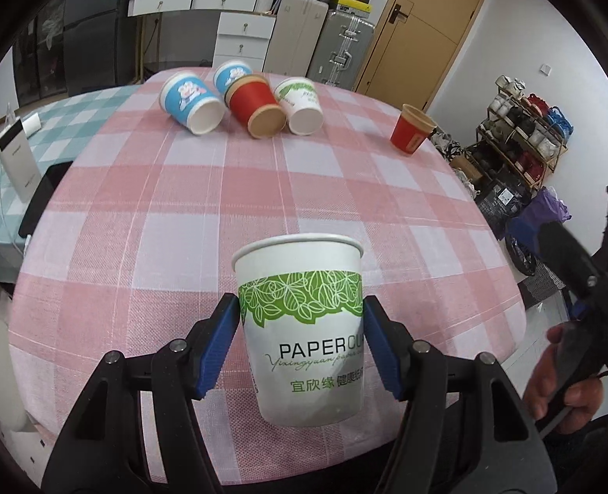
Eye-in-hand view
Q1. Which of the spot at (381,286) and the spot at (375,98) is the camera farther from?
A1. the spot at (375,98)

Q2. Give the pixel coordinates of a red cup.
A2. (411,130)

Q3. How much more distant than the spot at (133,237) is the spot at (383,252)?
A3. 83 mm

